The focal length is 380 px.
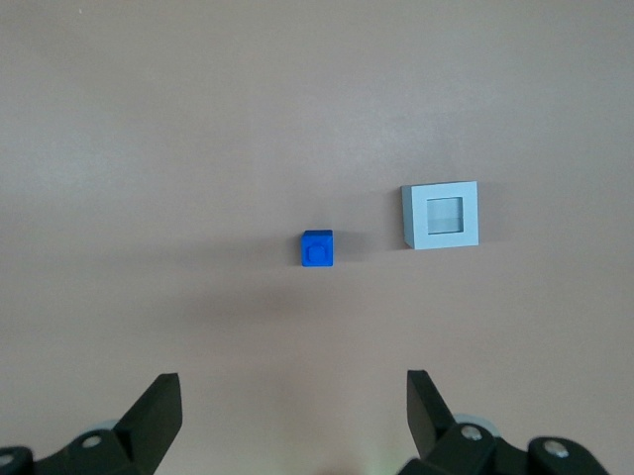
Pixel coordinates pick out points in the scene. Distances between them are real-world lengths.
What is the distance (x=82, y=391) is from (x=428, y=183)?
2.313 ft

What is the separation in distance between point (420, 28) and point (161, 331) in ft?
2.117

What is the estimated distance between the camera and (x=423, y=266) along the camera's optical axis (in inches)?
24.68

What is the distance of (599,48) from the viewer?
0.568 metres

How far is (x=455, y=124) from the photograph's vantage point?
1.941ft

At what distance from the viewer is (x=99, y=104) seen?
0.604 meters

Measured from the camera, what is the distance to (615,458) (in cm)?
66.5

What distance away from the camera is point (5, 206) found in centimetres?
63.3

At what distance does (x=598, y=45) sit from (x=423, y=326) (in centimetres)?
50.7

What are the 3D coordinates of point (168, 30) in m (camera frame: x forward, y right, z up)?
(0.583, -0.235, 0.321)

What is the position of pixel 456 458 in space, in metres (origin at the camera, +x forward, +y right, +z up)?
(0.086, 0.031, -0.050)

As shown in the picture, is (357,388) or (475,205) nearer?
(475,205)

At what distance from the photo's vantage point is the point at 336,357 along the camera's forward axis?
0.654m

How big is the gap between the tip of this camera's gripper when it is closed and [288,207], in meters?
0.479

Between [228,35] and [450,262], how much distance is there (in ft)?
1.645

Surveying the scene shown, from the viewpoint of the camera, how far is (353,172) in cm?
60.9

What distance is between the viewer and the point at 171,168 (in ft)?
2.020

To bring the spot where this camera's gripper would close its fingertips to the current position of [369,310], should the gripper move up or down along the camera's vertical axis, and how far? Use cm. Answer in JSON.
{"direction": "down", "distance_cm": 6.8}

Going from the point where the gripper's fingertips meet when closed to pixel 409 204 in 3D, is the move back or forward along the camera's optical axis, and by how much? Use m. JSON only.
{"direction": "forward", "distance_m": 0.398}

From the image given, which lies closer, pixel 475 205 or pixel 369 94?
pixel 475 205

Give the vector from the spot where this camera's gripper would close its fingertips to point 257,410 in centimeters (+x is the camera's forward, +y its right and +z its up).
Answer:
(51.8, -10.4, -25.2)

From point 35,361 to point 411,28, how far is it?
84.8 centimetres

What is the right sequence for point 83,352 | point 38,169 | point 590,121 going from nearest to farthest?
point 590,121 → point 38,169 → point 83,352

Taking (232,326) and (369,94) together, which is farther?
(232,326)

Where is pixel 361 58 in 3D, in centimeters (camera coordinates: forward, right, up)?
(58.1, 6.1, 27.5)

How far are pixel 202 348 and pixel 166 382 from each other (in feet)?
1.867

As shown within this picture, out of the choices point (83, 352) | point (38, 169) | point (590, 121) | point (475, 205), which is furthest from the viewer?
point (83, 352)
